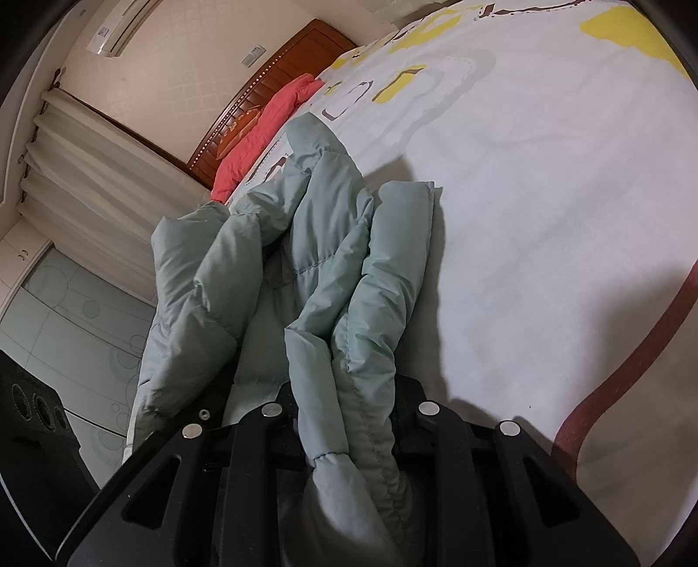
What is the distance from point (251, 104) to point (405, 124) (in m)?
1.72

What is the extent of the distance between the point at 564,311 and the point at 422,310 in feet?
0.19

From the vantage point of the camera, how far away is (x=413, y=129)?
0.18 m

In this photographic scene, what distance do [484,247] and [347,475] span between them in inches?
3.84

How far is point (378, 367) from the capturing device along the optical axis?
0.293 ft

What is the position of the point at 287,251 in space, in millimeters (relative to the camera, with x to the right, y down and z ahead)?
(-36, -23, 146)

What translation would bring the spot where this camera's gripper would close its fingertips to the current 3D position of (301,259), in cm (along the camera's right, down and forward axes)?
(-2.8, -5.4, 0.9)

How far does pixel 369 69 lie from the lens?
465mm

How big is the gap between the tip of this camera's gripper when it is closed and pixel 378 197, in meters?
0.09

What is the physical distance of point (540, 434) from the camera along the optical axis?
5.8cm

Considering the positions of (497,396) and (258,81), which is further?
(258,81)

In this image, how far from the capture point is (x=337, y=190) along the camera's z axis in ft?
0.43

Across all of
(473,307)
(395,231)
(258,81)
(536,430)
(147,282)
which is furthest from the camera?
(147,282)

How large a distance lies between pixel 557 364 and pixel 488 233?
0.06 meters

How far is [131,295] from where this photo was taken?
6.510ft

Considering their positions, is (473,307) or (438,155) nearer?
(473,307)

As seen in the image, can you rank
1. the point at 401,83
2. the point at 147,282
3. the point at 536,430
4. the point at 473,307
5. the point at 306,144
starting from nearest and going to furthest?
1. the point at 536,430
2. the point at 473,307
3. the point at 306,144
4. the point at 401,83
5. the point at 147,282

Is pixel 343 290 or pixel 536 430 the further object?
pixel 343 290

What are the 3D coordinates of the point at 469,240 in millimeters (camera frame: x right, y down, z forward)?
(51, -23, 108)

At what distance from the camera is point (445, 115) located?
0.16 m

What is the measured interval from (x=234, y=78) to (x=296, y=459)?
79.48 inches

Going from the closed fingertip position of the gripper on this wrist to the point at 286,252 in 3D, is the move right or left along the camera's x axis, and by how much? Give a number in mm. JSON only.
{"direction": "left", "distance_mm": 38}

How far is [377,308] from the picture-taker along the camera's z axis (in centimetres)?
10.0

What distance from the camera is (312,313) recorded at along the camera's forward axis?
0.340 ft

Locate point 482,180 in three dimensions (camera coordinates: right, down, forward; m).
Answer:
(0.065, -0.057, 0.115)

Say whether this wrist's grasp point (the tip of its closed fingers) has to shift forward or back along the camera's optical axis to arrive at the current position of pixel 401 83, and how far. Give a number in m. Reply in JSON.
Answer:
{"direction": "forward", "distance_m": 0.131}
